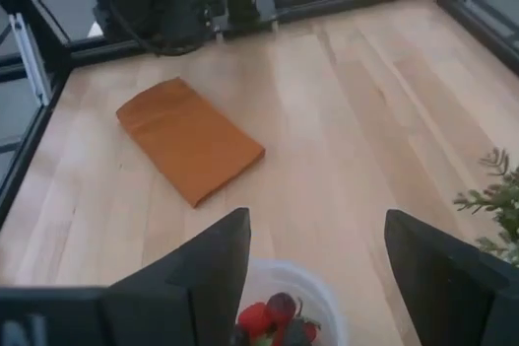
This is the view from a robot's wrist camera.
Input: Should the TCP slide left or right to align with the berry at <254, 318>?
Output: left
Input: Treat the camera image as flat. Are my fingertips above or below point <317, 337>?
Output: above
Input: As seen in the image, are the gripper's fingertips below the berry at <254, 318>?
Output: no
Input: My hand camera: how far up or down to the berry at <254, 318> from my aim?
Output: down 5.4 inches
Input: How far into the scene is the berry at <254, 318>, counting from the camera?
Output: 9.8 inches
